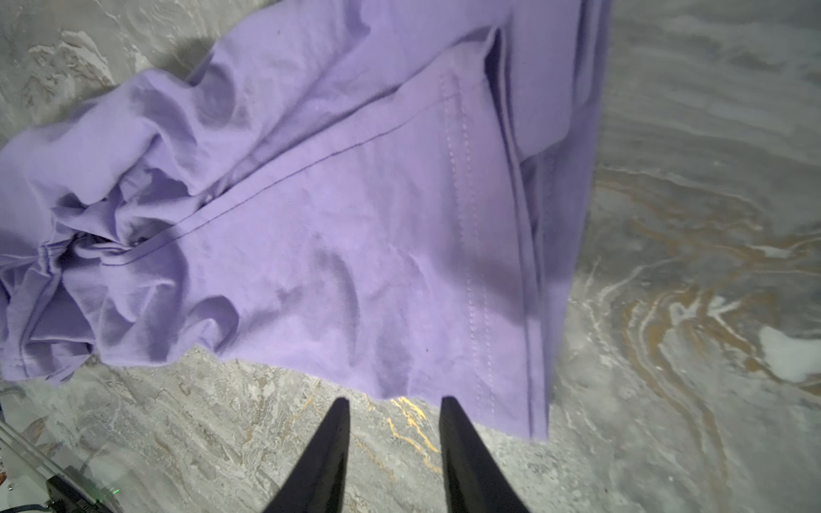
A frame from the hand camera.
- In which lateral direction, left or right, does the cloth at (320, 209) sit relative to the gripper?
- left
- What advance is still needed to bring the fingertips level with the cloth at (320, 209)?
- 8 centimeters
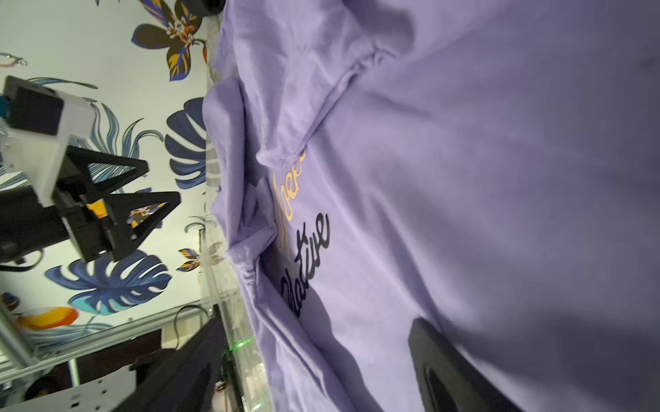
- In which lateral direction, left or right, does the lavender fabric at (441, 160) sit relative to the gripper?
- right
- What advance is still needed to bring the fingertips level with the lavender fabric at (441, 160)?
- 1 centimeter
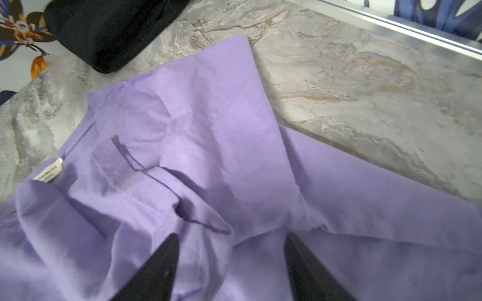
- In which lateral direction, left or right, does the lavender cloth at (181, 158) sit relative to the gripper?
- left
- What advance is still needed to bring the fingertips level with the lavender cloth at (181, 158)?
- 6 centimeters
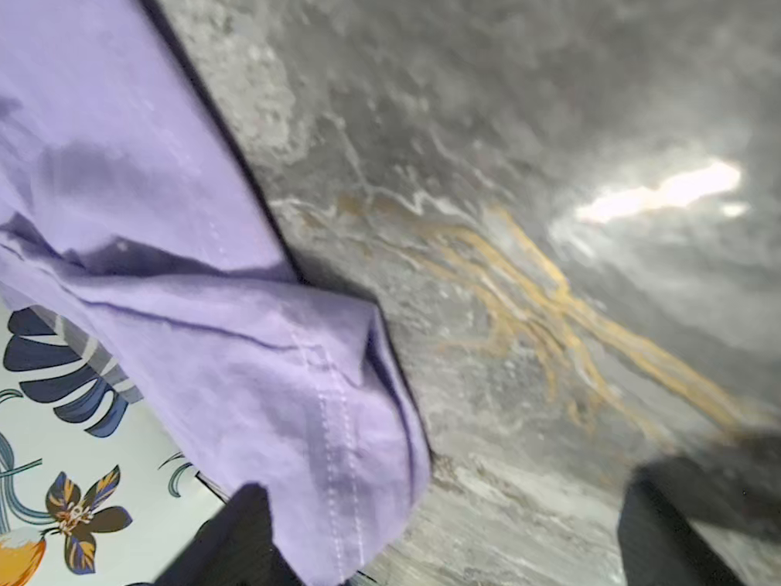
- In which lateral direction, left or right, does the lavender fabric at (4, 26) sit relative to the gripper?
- left
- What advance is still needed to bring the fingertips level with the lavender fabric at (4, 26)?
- 6 centimeters
